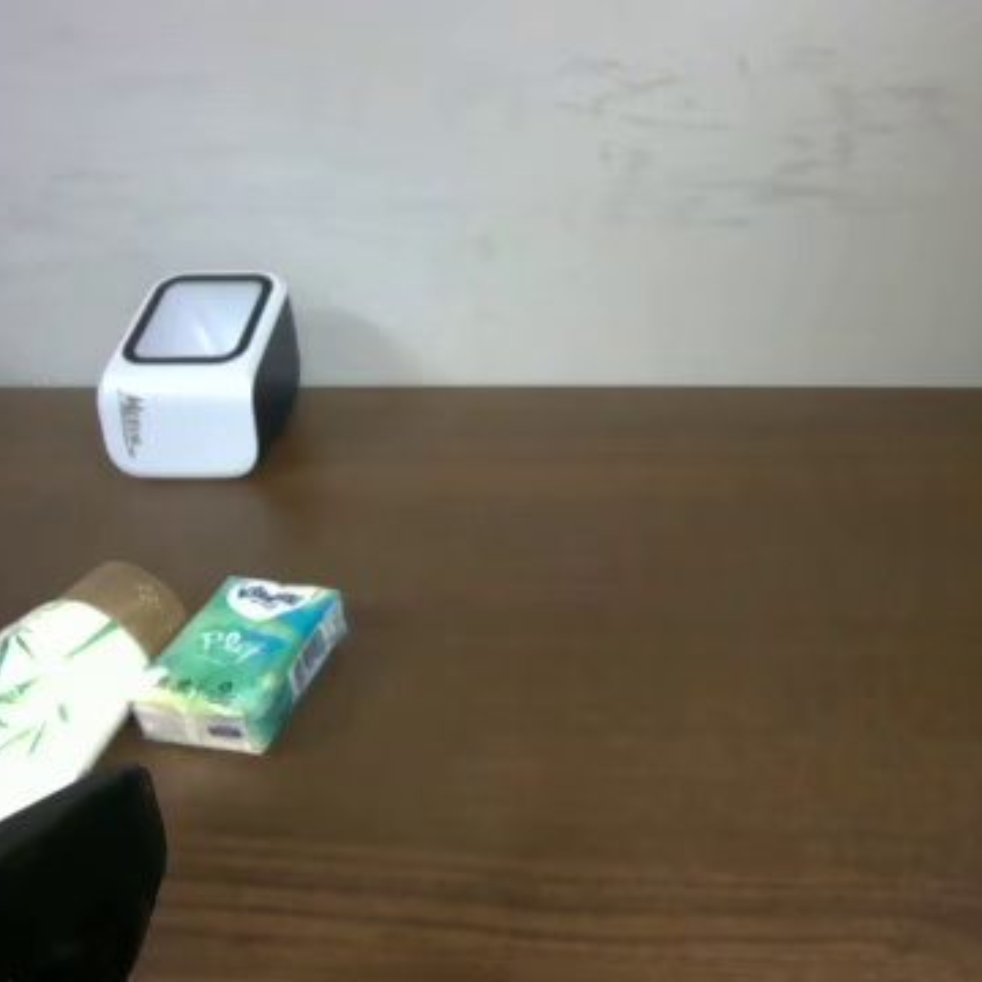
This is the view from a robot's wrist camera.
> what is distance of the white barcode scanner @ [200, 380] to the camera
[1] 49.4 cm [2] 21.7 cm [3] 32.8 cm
1
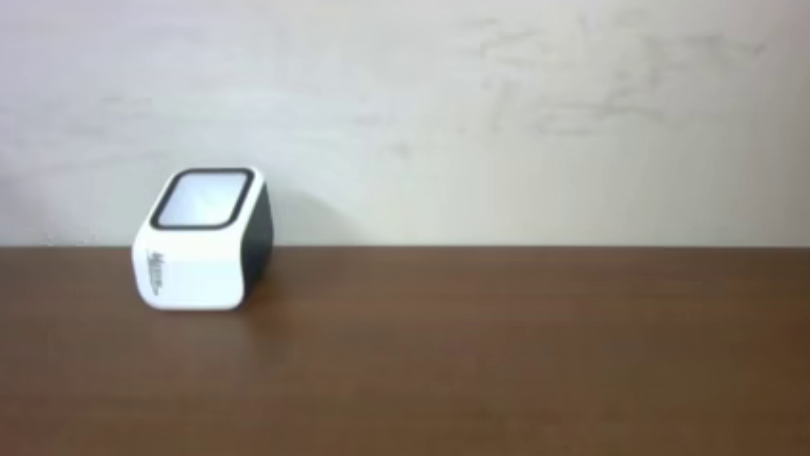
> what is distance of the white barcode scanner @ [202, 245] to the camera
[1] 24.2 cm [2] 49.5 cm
2
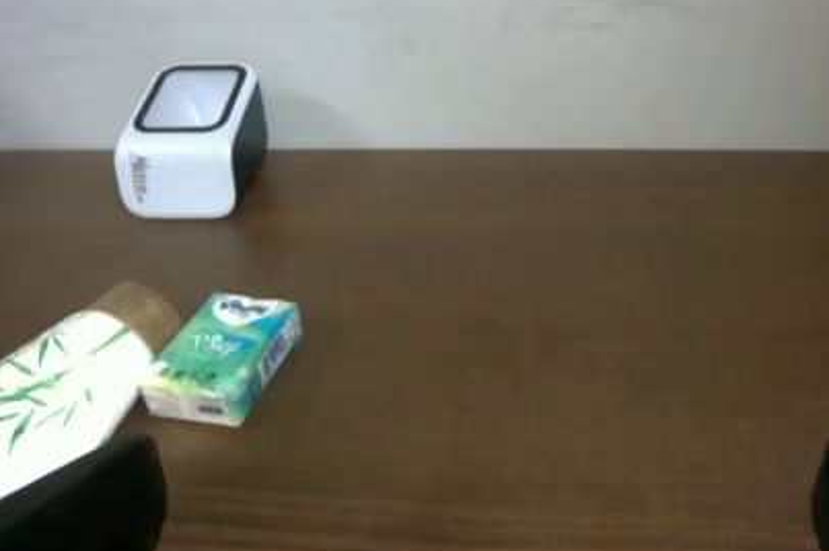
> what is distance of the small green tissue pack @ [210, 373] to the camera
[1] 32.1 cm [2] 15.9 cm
1
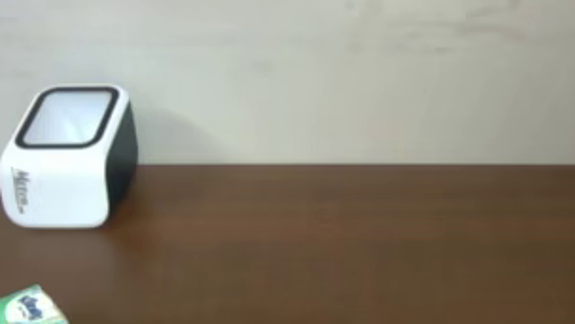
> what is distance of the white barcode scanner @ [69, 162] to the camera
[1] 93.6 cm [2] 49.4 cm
2
